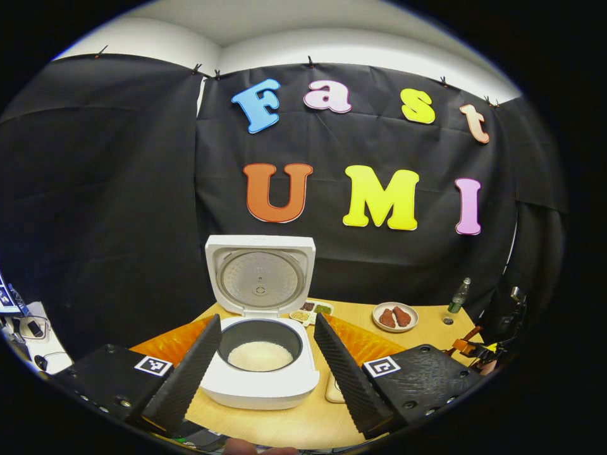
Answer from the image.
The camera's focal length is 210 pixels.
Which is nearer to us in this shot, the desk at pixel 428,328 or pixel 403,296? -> desk at pixel 428,328
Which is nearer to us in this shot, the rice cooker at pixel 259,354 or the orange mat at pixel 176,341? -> orange mat
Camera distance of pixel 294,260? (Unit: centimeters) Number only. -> 40.8
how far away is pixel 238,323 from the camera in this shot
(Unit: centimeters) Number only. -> 42.2
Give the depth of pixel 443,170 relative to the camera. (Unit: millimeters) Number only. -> 714
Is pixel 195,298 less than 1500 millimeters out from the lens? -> Yes
